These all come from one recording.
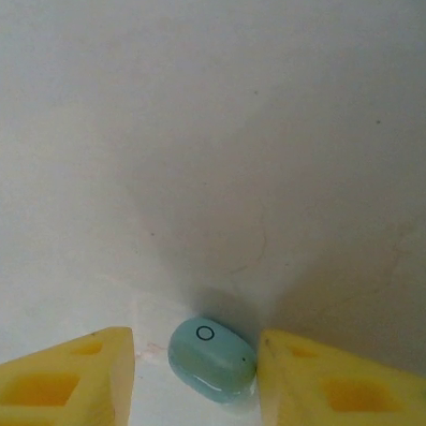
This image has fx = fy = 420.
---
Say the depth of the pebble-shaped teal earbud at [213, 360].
~92 mm
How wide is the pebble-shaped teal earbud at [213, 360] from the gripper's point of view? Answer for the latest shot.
~15 mm
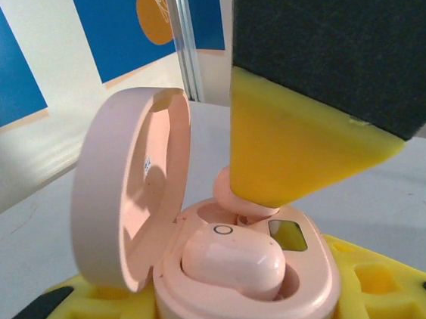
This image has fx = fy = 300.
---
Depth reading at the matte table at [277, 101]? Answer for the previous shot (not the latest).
~69 mm
